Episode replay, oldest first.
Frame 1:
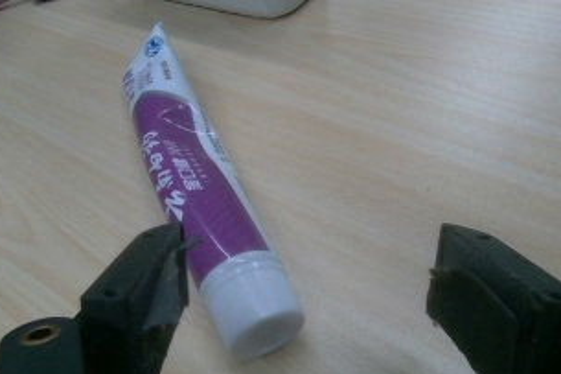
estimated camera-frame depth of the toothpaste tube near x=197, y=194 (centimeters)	14.6
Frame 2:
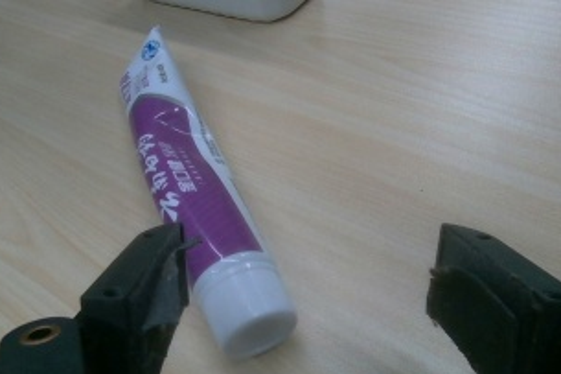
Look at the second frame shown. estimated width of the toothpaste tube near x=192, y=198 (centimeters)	3.1
